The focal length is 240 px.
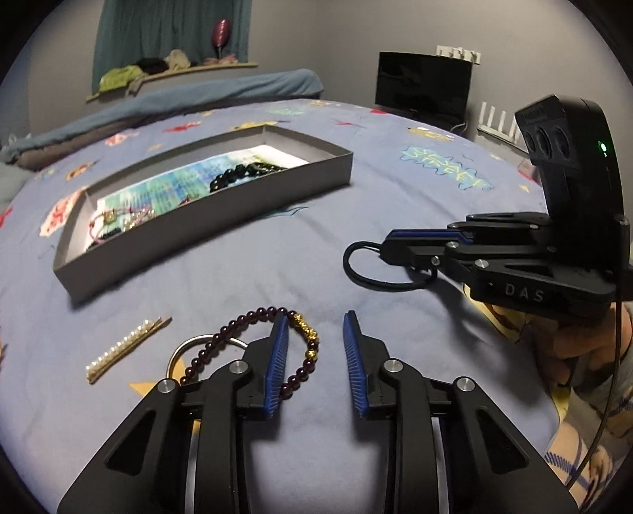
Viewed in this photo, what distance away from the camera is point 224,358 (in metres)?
0.106

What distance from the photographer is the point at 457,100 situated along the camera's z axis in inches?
39.76

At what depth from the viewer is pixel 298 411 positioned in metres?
0.092

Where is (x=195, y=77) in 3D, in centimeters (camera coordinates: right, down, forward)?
(-108.9, -164.9, 151.5)

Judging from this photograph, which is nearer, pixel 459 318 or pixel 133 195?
pixel 459 318

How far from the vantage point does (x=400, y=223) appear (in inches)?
7.70

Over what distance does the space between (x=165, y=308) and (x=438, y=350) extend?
0.156m

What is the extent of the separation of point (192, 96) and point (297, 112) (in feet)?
1.976

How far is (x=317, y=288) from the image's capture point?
0.139 meters

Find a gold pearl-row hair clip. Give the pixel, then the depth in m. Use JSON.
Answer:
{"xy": [126, 344], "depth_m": 0.097}

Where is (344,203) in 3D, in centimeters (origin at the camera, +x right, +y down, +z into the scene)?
(2.5, -5.3, 21.5)

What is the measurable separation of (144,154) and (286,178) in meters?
0.429

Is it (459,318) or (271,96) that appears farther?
(271,96)

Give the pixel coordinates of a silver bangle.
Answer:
[185, 344]

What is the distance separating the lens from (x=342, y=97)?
191.8 cm

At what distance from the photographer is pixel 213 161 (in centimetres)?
29.8

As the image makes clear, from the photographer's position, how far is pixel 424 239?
138mm

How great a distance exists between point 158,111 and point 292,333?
1169mm

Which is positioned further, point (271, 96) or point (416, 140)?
point (271, 96)
